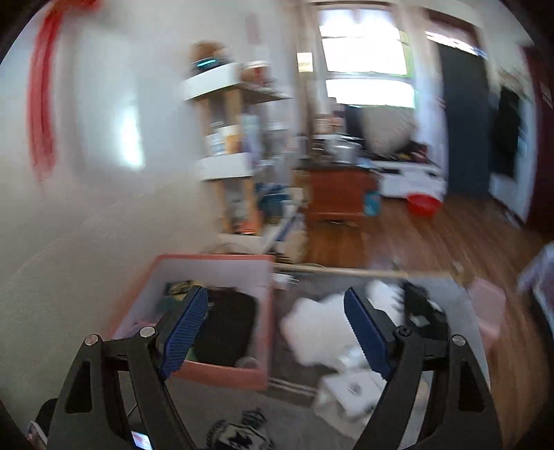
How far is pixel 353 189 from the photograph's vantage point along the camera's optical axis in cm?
144.1

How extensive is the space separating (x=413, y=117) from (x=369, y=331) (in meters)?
2.49

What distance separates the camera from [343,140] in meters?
1.35

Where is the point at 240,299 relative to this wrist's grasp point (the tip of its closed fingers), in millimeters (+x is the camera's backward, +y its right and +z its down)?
(-427, -88, 157)

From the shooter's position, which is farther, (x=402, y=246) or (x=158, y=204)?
(x=402, y=246)

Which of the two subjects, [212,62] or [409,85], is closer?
[212,62]

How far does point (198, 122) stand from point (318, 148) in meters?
1.04

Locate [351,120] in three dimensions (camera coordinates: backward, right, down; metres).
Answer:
(-1.943, 0.855, -1.168)

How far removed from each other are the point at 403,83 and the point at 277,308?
259.9 cm

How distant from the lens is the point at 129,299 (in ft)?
1.47

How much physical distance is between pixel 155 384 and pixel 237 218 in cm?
81.9

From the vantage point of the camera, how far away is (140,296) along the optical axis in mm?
438

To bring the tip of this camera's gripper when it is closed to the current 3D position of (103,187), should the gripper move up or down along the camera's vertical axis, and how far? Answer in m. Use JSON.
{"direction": "up", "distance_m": 0.138}

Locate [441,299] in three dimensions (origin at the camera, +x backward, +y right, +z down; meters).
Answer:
(-0.416, 0.466, 0.194)

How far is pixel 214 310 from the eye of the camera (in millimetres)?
523

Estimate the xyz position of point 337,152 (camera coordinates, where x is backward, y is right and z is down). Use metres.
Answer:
(-1.370, 0.462, -0.543)

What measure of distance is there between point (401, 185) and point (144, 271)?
2291mm

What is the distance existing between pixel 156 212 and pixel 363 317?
0.61m

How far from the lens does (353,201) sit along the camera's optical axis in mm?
1494

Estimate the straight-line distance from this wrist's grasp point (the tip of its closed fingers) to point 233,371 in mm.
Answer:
251

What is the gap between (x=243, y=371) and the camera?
0.28 metres

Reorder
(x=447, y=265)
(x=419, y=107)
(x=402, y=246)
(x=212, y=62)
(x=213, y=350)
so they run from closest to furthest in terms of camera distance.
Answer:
1. (x=213, y=350)
2. (x=212, y=62)
3. (x=447, y=265)
4. (x=402, y=246)
5. (x=419, y=107)

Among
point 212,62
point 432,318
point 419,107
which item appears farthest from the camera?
point 419,107

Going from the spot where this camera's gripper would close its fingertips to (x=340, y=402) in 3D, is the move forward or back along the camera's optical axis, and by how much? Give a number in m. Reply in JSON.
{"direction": "forward", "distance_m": 0.150}

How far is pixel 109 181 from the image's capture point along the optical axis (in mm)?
398

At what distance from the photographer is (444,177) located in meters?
1.84

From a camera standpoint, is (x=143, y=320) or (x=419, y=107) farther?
(x=419, y=107)
